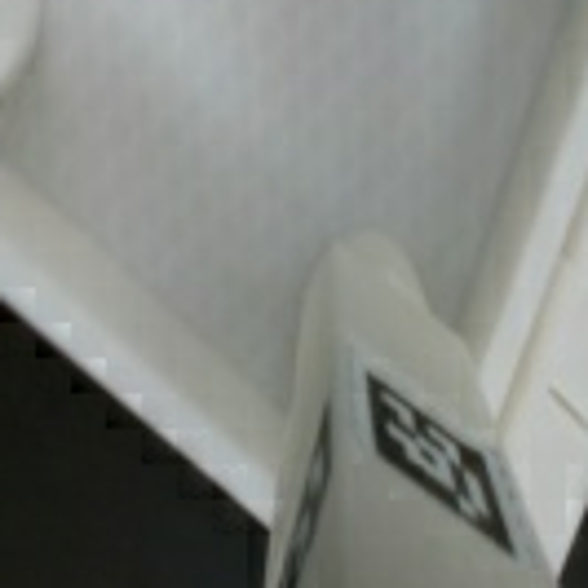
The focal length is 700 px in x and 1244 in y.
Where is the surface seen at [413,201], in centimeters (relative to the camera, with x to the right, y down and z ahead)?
(3.0, -1.3, 17.3)

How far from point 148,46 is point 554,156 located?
9.5 cm

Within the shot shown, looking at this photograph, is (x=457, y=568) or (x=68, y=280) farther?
(x=68, y=280)

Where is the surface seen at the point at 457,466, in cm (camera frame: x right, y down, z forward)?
(2.4, 1.4, 10.0)

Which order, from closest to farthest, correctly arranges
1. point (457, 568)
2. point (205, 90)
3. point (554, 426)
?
point (457, 568)
point (554, 426)
point (205, 90)

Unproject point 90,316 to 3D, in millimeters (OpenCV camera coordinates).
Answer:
(-43, 3, 155)

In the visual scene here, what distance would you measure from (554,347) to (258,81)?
0.078 metres

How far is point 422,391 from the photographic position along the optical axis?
114mm

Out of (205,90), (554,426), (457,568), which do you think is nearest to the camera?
(457,568)

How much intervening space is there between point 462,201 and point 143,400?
0.265 ft

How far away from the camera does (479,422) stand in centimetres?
11.8

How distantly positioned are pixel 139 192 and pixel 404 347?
0.259 feet

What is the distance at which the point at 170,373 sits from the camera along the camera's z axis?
159mm

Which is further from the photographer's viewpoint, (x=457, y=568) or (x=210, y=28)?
(x=210, y=28)

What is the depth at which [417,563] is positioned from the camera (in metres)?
0.075

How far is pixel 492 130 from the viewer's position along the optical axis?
170 mm

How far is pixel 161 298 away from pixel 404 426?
9.4 cm

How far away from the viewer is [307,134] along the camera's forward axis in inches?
6.77

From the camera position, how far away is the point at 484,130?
17.0cm

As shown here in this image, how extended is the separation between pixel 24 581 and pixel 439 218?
0.401ft

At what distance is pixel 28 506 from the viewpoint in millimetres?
189

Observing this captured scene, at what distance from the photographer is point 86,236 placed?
0.177 metres
